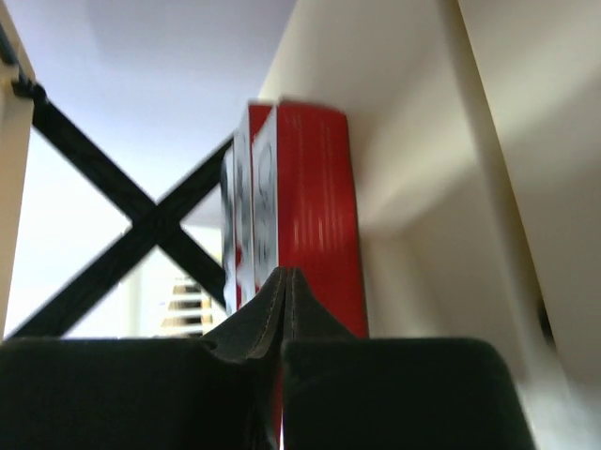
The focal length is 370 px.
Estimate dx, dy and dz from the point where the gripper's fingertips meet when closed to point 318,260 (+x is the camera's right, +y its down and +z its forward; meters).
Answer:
(0.013, -0.005, 0.018)

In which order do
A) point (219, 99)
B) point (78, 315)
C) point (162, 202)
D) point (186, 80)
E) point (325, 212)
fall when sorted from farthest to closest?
point (219, 99), point (186, 80), point (162, 202), point (78, 315), point (325, 212)

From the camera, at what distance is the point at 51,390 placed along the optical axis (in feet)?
0.102

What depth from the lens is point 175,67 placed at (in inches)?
13.48

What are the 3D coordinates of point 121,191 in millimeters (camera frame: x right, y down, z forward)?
(-149, -29, 302)

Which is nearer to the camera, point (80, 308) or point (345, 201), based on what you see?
point (345, 201)

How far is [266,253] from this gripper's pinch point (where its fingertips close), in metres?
0.033

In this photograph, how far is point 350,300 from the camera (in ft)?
0.550

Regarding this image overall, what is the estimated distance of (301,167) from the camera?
17.4cm

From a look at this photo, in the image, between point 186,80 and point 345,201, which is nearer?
point 345,201

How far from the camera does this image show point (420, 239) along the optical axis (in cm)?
13.4

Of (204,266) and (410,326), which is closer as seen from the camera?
(410,326)

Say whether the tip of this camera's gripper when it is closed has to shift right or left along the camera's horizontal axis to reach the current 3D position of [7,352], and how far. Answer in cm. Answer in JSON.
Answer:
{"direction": "left", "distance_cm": 2.1}

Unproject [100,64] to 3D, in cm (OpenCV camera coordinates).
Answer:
(-18.3, -14.7, 32.9)

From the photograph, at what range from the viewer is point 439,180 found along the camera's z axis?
0.125 m

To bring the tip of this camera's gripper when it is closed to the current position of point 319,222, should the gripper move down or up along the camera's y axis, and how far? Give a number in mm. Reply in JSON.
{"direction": "up", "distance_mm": 22}

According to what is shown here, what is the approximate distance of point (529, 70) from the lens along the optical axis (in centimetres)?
9.4

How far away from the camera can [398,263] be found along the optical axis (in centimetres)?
14.6

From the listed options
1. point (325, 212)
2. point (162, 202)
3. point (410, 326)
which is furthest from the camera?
point (162, 202)

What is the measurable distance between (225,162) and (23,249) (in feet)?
2.082

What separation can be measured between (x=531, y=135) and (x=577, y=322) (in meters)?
0.047

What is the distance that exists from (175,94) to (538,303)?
0.375m

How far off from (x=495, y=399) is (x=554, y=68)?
0.090 meters

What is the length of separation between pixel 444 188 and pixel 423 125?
0.026m

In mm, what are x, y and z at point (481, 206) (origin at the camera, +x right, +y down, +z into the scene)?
(53, -6, 109)

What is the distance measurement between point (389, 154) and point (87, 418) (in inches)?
5.60

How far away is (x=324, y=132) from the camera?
0.594ft
